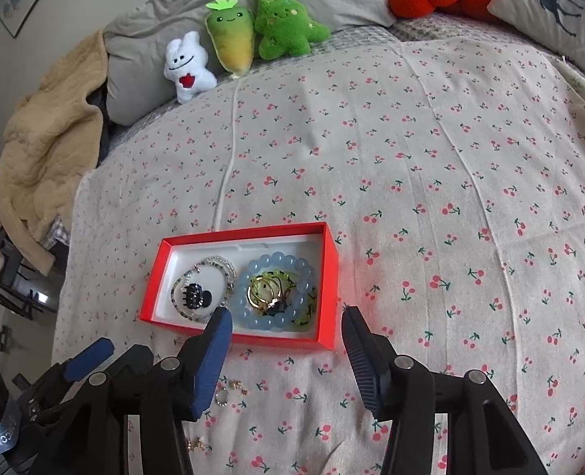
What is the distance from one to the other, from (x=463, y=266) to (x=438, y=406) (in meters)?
0.166

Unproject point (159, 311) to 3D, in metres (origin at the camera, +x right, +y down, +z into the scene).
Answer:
(-0.136, 0.075, 0.233)

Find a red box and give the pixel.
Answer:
(237, 337)

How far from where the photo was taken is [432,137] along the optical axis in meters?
0.268

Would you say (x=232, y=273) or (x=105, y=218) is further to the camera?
(x=105, y=218)

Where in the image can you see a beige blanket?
(47, 152)

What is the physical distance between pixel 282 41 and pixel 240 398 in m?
0.642

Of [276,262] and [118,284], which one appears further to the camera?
[118,284]

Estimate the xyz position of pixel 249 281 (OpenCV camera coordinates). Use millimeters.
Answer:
(-36, 37, 216)

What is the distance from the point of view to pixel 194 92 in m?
0.548

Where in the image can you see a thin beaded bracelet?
[222,264]

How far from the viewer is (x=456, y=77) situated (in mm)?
277

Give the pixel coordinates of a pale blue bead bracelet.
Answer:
[273,264]

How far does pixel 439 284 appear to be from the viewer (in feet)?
0.622

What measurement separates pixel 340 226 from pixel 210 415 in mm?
229

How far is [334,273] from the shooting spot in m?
0.222

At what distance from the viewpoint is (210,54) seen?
0.516m

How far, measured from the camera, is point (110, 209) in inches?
19.76

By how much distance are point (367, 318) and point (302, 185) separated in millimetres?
161

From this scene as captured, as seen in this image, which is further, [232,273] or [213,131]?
[213,131]

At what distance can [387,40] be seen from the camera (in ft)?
1.420
